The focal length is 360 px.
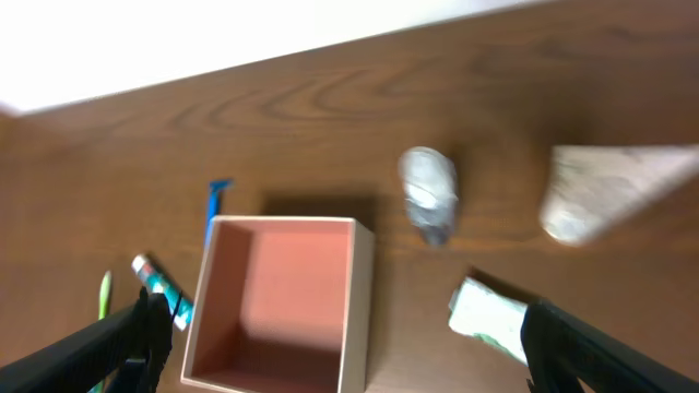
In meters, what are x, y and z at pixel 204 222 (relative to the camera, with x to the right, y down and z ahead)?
(-0.226, 0.044, 0.565)

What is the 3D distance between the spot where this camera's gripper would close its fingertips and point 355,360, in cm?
31.9

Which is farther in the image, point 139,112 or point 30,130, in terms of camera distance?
point 30,130

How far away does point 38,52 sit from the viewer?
64.3 cm

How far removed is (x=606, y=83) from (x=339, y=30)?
37.2 centimetres

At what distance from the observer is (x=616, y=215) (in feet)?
0.925

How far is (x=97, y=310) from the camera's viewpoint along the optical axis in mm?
586

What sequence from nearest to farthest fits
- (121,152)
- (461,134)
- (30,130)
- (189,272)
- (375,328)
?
1. (375,328)
2. (461,134)
3. (189,272)
4. (121,152)
5. (30,130)

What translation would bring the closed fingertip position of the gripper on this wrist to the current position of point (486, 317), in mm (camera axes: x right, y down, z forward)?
(145, 91, 269)

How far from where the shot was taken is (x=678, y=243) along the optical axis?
35.4 cm

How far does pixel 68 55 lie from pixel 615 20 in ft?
2.872

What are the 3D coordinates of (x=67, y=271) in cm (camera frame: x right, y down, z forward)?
(-50.8, 13.9, 63.9)

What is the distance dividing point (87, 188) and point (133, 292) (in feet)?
0.863

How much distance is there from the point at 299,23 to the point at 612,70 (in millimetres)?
428

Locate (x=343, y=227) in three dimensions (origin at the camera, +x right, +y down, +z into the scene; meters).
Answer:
(-0.003, 0.039, 0.424)

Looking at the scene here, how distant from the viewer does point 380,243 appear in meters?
0.458

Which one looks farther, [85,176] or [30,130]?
[30,130]

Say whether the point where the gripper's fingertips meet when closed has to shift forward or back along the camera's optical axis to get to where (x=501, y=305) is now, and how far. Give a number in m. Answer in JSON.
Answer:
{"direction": "forward", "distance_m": 0.268}

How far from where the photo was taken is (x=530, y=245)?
0.399 metres

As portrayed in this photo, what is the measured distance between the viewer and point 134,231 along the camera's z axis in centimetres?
61.0

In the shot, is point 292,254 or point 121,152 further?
point 121,152

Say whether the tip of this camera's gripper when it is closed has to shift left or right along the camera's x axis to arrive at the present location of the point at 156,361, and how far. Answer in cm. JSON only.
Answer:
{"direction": "left", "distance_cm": 4.7}

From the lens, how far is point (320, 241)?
1.598 feet

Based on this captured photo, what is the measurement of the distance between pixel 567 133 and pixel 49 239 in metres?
0.895

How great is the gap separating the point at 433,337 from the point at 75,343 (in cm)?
39.5

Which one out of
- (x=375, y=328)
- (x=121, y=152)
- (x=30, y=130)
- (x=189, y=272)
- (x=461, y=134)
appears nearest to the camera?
(x=375, y=328)

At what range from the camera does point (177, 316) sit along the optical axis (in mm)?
517
